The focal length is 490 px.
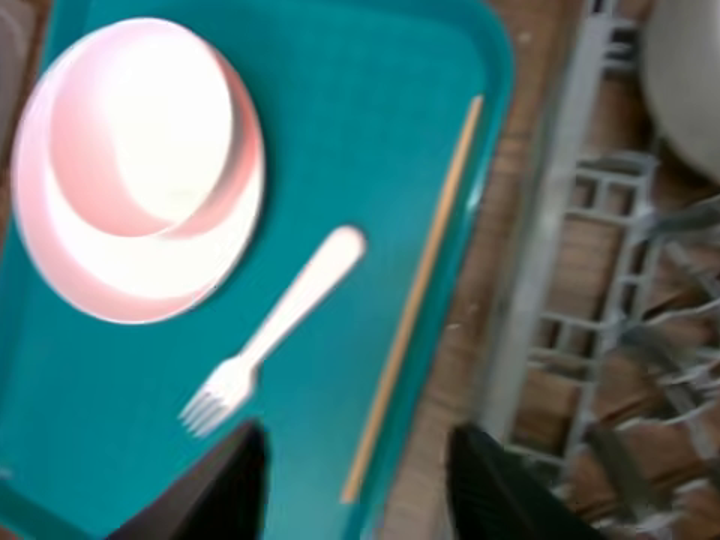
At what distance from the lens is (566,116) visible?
16.0 cm

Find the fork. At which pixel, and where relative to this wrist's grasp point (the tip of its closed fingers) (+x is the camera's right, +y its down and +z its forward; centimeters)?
(278, 321), offset (-4.7, -0.4, 19.2)

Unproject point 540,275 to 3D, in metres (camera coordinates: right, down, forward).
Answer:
(0.060, 0.002, 0.163)

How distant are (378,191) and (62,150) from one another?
186 millimetres

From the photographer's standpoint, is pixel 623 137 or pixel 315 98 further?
pixel 315 98

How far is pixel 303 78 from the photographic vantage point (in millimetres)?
287

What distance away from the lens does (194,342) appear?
0.311 meters

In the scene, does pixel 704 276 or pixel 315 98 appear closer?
pixel 704 276

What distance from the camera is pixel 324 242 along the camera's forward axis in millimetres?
285

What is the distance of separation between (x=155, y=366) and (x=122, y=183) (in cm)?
12.1

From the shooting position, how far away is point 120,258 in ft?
1.055

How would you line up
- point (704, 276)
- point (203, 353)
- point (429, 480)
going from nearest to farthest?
point (704, 276) → point (429, 480) → point (203, 353)

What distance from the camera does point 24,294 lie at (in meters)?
0.348

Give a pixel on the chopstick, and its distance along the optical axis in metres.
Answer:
(420, 285), 0.268 metres

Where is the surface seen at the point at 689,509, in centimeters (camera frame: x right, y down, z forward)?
(16.3, 11.9, 24.1)

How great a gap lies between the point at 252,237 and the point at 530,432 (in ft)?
0.632

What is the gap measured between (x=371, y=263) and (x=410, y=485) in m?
0.129

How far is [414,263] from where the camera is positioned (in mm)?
271

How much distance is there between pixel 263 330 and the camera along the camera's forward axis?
0.950ft
